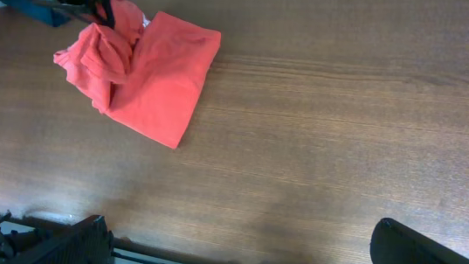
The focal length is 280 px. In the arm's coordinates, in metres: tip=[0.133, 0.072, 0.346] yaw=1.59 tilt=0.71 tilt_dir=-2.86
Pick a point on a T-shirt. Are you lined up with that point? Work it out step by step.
T-shirt: pixel (159, 81)
Spot straight below the gripper: (292, 209)
Gap right in the picture ~ -0.216 m
Gap up in the picture ~ 0.209 m
Picture right, in the arm's axes = (cos(yaw), sin(yaw)) = (cos(1.59), sin(1.59)) = (-0.019, 1.000)
Picture up, in the arm's axes = (-sin(yaw), cos(yaw)) = (-1.000, -0.019)
Move = gap right * picture right + gap up * picture up = -0.216 * (-0.019, 1.000) + 0.209 * (-1.000, -0.019) = (-0.205, -0.220) m
Target = tip + move = (0.133, 0.072) + (-0.205, -0.220) = (-0.072, -0.148) m
Distance to move = sqrt((-0.205)**2 + (-0.220)**2) = 0.301 m
Lined up (within 0.02 m)? 0.301 >= 0.02, so no
